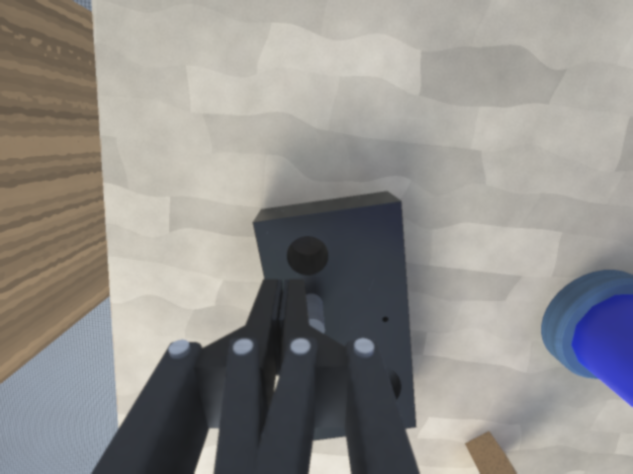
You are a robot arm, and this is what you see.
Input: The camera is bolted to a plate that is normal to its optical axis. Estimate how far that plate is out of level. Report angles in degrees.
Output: approximately 17 deg
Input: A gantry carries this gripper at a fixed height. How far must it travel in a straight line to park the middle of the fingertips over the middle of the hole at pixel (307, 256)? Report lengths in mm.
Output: approximately 19 millimetres
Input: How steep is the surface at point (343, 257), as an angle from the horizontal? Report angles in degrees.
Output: approximately 0 deg
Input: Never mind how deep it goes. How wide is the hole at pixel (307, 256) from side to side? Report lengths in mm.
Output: approximately 27 millimetres
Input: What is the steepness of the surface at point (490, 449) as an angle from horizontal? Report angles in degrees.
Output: approximately 90 deg
